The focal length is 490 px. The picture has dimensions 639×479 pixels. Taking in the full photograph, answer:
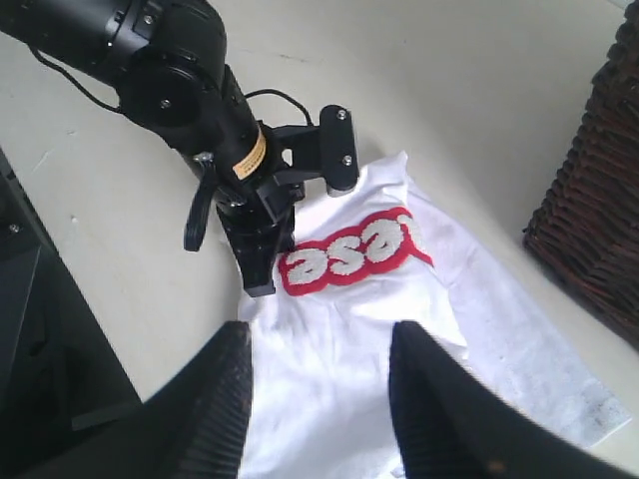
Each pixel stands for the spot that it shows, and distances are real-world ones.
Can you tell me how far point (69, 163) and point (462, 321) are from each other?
46.2 centimetres

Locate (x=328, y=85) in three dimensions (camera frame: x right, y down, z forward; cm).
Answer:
(1.4, -15.8, 58.4)

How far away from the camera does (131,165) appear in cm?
55.9

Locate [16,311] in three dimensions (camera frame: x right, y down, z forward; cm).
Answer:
(-30.1, 9.4, 49.9)

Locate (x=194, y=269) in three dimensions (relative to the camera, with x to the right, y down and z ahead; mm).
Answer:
(-122, 51, 489)

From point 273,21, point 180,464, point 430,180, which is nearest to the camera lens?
point 180,464

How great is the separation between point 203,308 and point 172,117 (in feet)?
0.800

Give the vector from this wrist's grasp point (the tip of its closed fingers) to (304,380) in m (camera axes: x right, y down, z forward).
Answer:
(-0.012, 0.094, 0.267)

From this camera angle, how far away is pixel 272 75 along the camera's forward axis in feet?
1.977

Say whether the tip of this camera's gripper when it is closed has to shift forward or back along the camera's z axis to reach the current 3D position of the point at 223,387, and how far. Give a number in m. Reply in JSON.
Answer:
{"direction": "back", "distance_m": 0.031}

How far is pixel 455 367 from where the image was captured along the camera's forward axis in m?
0.093

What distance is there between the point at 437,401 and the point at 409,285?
0.307 m

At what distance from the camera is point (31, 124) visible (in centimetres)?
60.8

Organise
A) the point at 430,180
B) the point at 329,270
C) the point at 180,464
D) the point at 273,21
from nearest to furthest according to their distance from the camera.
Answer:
the point at 180,464, the point at 329,270, the point at 430,180, the point at 273,21

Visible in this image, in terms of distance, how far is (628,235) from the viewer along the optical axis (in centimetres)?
33.5

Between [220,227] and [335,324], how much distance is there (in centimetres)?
18.0

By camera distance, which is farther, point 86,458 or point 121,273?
point 121,273

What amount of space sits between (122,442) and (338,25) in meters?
0.628

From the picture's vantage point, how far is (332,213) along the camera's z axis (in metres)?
0.449

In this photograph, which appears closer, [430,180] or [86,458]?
[86,458]

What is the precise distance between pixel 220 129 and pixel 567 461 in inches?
10.34

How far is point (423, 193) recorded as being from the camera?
0.497m

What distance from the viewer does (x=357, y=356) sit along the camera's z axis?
0.385 metres

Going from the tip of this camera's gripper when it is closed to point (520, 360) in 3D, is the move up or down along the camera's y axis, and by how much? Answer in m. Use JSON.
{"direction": "down", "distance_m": 0.084}

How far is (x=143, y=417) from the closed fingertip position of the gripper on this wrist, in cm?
5.2

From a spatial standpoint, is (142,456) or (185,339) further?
(185,339)

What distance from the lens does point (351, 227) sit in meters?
0.435
